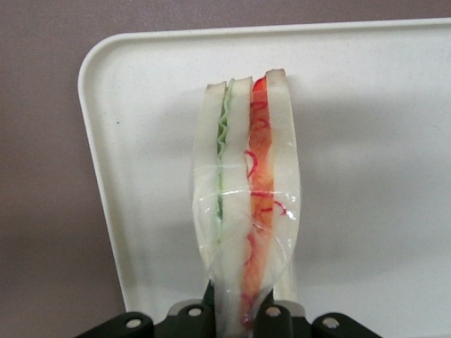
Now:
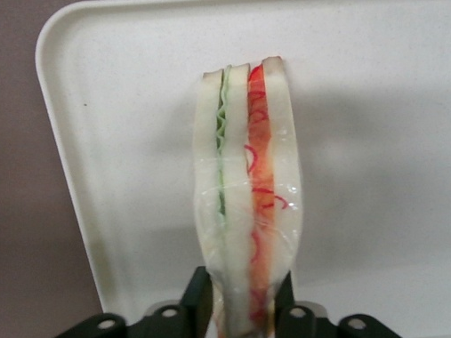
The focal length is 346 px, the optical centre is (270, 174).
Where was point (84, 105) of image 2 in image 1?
[118, 123]
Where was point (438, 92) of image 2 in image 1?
[434, 117]
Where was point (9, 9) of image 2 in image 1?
[55, 38]
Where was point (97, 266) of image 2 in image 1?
[122, 268]
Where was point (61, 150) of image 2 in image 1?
[96, 163]
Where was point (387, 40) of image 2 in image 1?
[389, 70]
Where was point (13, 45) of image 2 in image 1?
[57, 69]
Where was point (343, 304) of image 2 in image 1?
[345, 306]
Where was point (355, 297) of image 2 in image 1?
[356, 299]
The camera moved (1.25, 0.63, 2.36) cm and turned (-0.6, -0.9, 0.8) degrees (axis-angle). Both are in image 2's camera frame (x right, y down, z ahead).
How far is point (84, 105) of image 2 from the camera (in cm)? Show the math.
In image 1: (118, 123)
Lens distortion: small
Without the rotation = (118, 123) rotated by (0.6, 0.9, -0.8) degrees = (123, 122)
Disparity in x = 123 − 84 = 39 px
Pixels from centre = 123 − 270 = -147 px
Depth = (focal length × move right − pixels from centre × move ahead) ÷ disparity = (346 × 1.25 − (-147) × 2.36) ÷ 39 = (432.5 − (-346.92)) ÷ 39 = 779.42 ÷ 39 = 20.0 cm
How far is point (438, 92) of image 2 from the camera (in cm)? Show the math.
In image 1: (434, 117)
Lens distortion: small
Without the rotation = (434, 117) rotated by (0.6, 0.9, -0.8) degrees = (440, 110)
Disparity in y = 110 − 92 = 18 px
Pixels from centre = 110 − 174 = -64 px
Depth = (focal length × move down − pixels from centre × move ahead) ÷ disparity = (346 × 0.63 − (-64) × 2.36) ÷ 18 = (217.98 − (-151.04)) ÷ 18 = 369.02 ÷ 18 = 20.5 cm
